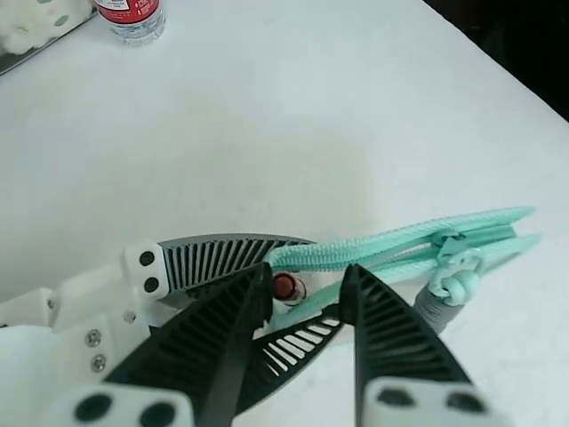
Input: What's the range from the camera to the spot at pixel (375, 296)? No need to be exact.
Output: approx. 0.11 m
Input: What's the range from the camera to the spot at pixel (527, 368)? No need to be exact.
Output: approx. 0.34 m
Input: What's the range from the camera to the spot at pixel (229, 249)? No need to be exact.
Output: approx. 0.16 m
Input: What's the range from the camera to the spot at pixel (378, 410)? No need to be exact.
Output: approx. 0.07 m
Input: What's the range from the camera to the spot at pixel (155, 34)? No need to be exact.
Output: approx. 0.42 m
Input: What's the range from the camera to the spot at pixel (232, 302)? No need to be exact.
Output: approx. 0.11 m
